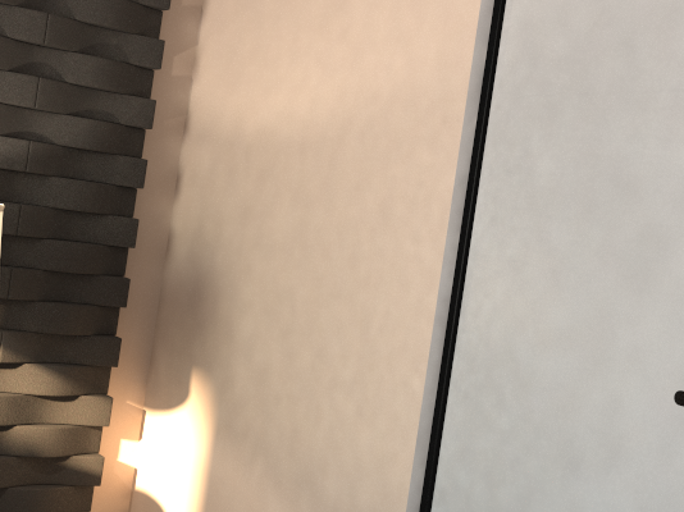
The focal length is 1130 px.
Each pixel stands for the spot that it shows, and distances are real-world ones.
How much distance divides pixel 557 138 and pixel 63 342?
1.90 meters

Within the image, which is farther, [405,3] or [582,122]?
[405,3]

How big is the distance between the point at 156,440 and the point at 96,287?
1.85 ft

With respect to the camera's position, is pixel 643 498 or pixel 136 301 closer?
pixel 643 498

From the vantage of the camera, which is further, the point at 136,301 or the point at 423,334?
the point at 136,301

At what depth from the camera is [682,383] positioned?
2170 mm

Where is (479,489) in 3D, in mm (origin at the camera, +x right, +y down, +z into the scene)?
(318, 539, 2606)

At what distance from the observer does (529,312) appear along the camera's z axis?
8.29 feet

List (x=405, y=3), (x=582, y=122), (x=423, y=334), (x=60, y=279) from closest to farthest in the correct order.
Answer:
(x=582, y=122) < (x=423, y=334) < (x=405, y=3) < (x=60, y=279)

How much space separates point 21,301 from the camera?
359 centimetres

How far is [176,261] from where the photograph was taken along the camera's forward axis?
3.86m

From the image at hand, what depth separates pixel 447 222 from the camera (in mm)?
2708

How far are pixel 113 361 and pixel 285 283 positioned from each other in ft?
2.65

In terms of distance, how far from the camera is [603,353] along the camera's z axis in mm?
2338

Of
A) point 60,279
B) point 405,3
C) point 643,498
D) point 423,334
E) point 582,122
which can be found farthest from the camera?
point 60,279

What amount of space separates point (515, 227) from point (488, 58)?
1.41 ft

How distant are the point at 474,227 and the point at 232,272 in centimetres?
107

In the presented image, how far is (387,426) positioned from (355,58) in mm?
1014

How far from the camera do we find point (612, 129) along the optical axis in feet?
7.79

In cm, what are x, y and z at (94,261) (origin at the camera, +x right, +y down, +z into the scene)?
(-80, 2, 369)

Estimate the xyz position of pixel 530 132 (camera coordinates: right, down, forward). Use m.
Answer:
(0.44, -0.29, 2.58)

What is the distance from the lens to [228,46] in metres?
3.70
